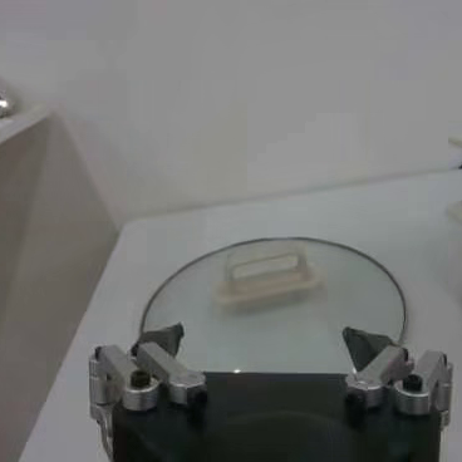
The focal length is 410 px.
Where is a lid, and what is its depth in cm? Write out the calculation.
Pixel: (265, 299)
Edge pixels: (148, 305), (404, 305)
Size in pixels = 404 - 148 = 256 px
Physical size ≈ 28.4 cm
Distance from the camera = focal length * physical size / size in pixels = 410 * 28.4 / 256 = 45.5 cm
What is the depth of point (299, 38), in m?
0.602
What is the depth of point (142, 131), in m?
0.652
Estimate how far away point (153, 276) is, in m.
0.537
